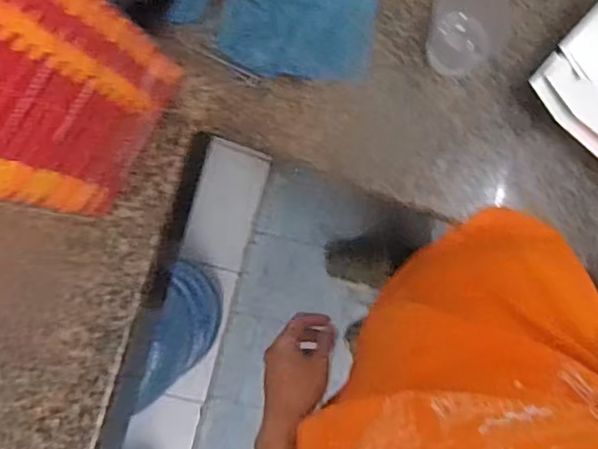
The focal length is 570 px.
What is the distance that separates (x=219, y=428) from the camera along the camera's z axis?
1.538 metres

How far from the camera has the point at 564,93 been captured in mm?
553

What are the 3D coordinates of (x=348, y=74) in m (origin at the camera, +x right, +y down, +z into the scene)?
(0.058, -0.173, 0.643)

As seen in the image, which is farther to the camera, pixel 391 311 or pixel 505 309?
pixel 391 311

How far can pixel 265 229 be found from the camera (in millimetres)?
1508

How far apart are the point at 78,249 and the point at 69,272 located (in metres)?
0.025

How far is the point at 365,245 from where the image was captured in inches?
56.23

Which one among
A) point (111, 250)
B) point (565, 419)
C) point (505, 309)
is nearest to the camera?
point (565, 419)

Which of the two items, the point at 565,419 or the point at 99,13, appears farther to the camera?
the point at 99,13

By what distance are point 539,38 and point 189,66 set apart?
0.409 meters

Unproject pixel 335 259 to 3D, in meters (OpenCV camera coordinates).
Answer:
(0.102, 0.078, 1.473)

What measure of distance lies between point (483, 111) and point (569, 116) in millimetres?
104

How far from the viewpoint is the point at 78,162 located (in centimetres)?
56.3

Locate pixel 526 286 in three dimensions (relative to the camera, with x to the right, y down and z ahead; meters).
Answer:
(0.196, 0.052, 0.480)

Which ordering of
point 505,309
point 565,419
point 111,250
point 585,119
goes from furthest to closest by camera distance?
point 111,250, point 585,119, point 505,309, point 565,419

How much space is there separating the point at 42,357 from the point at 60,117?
29.7 cm

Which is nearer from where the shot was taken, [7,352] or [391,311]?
[391,311]

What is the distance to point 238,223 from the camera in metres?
1.477

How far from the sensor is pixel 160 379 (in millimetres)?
1167

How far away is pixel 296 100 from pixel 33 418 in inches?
16.52

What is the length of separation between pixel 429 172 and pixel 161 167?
0.297 m

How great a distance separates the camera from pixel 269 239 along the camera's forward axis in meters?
1.517

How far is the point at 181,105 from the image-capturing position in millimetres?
659
